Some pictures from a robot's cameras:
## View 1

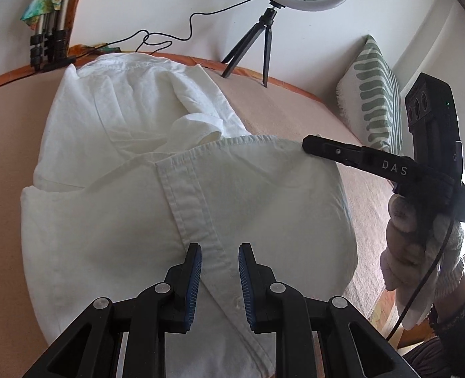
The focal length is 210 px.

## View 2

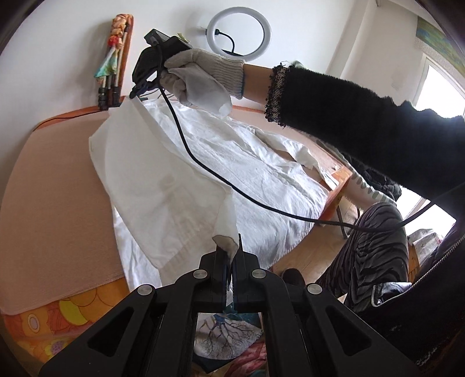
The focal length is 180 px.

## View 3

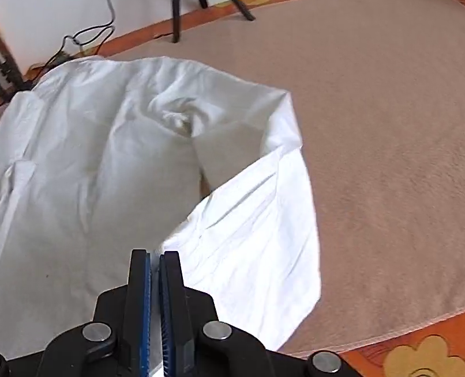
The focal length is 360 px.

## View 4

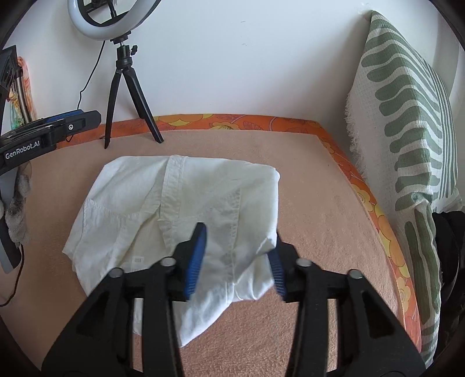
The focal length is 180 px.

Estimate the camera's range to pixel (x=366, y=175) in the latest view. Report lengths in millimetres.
342 millimeters.

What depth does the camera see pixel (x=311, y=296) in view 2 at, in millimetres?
About 57 millimeters from the camera.

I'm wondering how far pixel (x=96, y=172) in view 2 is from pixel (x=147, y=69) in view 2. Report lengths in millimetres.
My estimate is 199 millimeters.

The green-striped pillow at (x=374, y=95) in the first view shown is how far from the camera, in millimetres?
605 millimeters.

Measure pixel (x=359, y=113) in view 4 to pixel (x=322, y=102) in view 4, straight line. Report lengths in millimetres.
Around 105 millimeters.

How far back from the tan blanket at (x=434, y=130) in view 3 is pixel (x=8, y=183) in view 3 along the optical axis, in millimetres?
Just about 72 millimeters.

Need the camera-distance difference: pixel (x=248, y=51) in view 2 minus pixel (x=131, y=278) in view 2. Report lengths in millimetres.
It's 492 millimeters farther away.

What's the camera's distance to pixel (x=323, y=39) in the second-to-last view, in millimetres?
That's 430 millimeters.

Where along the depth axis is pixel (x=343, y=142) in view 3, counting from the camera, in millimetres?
Maybe 312 millimeters.

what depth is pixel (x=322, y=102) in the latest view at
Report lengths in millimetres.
379 millimeters.

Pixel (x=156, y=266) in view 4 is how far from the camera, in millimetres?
The depth is 71 millimeters.

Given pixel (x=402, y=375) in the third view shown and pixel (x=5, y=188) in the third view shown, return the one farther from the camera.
Pixel (x=5, y=188) in the third view shown.

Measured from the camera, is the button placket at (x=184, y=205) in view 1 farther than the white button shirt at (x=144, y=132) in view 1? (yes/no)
no

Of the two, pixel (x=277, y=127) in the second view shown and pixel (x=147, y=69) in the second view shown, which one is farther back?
Pixel (x=277, y=127) in the second view shown, it's more distant.

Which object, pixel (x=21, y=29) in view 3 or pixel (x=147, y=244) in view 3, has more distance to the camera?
Pixel (x=21, y=29) in view 3, by depth.

